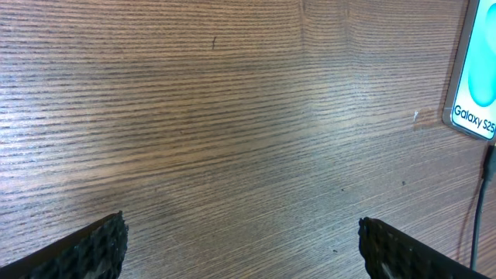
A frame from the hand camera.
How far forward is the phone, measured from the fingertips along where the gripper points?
~5.4 inches

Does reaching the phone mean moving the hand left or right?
right

